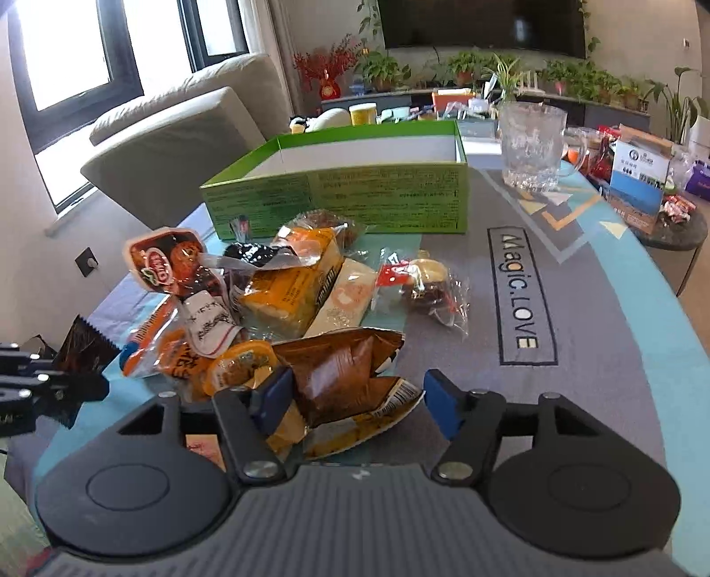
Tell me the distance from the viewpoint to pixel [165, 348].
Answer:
18.3 centimetres.
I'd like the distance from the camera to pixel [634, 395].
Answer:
13.7 centimetres.
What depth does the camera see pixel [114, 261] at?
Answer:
106.1 centimetres.
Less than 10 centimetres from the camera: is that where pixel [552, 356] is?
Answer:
No.
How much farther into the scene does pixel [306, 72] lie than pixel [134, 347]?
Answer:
193.5 centimetres.
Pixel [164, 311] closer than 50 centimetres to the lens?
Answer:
Yes.
